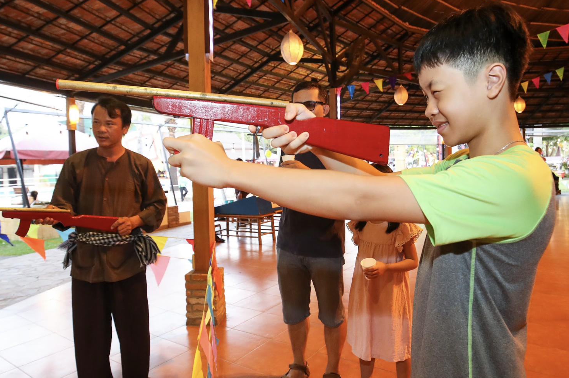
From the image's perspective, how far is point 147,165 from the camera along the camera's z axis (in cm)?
247

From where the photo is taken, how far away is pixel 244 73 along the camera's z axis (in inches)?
335

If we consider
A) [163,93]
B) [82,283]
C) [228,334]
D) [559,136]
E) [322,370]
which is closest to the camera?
[163,93]

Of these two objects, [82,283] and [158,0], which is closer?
[82,283]

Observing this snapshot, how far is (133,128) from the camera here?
11332 mm

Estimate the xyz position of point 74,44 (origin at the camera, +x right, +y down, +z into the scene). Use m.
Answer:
(-3.31, -2.27, 5.91)

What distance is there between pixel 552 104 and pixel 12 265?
17.1 metres

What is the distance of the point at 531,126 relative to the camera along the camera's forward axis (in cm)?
1460

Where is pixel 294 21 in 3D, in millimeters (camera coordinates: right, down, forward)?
(148, -2310, 5106)

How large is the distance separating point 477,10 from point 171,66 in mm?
7384

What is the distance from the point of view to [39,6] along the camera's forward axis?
192 inches

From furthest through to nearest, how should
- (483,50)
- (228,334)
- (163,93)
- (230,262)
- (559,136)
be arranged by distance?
(559,136), (230,262), (228,334), (163,93), (483,50)

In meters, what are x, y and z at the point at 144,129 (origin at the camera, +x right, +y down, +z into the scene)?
(-4.42, -1.89, 11.82)

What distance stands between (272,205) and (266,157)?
21.1ft

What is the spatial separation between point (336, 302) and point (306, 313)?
0.25m

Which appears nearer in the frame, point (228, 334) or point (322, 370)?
point (322, 370)

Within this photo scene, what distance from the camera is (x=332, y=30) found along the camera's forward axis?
21.8 ft

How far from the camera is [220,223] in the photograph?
33.3 feet

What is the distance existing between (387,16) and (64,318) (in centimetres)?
656

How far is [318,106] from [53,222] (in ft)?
5.18

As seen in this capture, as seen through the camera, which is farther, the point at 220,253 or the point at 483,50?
the point at 220,253

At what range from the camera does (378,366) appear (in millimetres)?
2602

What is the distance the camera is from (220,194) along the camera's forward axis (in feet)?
50.2
